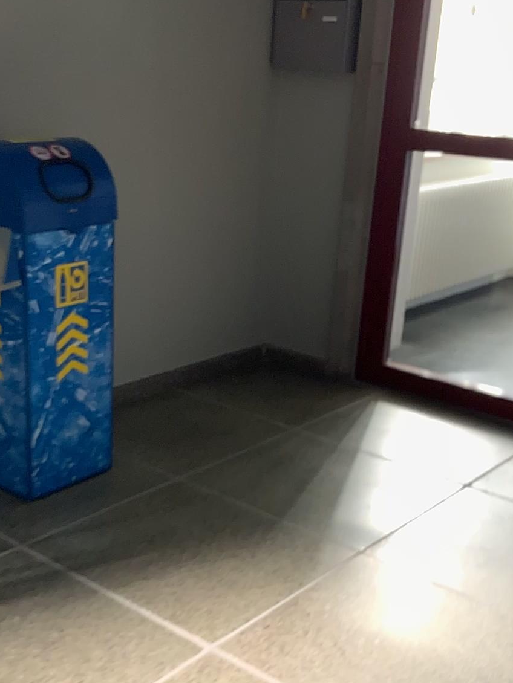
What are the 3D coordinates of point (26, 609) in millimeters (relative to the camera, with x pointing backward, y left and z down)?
(-2448, 591, 689)

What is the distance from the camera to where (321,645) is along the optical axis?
238 cm

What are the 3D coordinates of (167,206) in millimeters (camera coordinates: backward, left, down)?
(-3981, 360, -545)

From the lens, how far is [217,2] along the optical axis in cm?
397

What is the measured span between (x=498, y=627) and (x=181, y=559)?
2.90 feet

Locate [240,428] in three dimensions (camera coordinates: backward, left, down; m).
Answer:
(-3.73, 0.06, 0.33)

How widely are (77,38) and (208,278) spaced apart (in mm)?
1227

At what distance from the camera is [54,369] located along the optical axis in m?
2.94

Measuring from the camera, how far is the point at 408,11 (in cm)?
401

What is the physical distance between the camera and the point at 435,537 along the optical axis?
117 inches

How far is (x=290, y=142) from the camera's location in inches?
171

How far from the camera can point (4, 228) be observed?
9.19 feet

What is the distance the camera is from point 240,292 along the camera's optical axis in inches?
177

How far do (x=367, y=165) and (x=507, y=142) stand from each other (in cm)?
58

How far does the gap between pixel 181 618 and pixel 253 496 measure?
757mm

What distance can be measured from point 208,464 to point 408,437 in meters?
0.84

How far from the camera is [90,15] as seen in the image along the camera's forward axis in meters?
3.46
